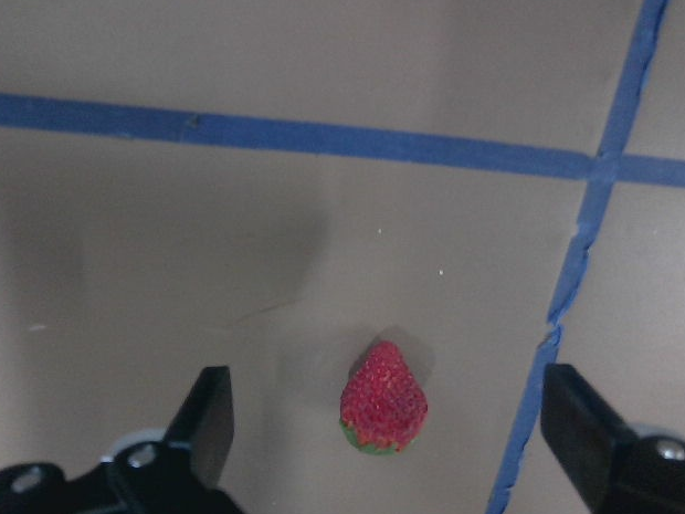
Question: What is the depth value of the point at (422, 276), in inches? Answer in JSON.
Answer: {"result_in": 7.3}

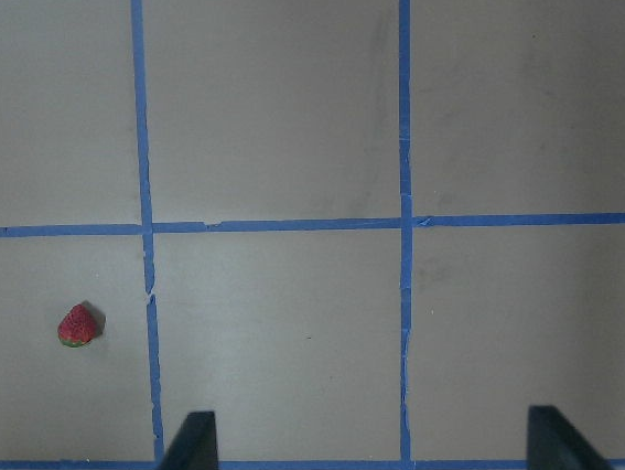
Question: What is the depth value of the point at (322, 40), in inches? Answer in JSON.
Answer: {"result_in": 18.2}

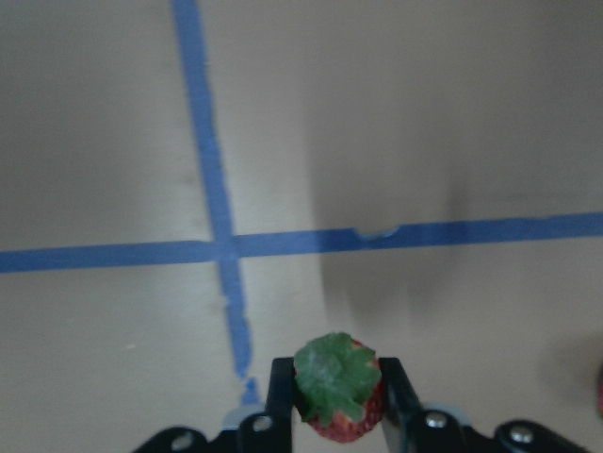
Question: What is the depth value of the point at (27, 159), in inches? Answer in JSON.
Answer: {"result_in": 6.9}

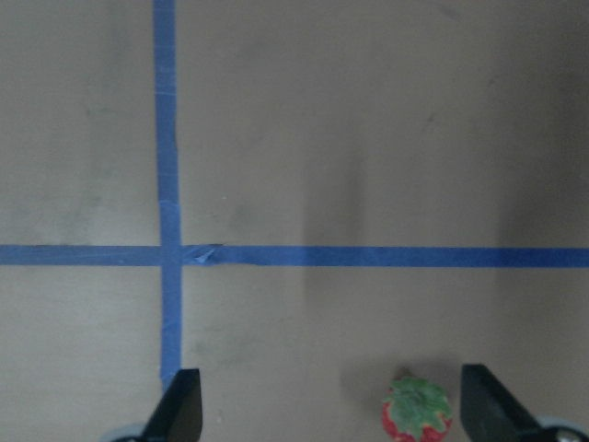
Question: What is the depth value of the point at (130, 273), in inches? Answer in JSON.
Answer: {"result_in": 8.2}

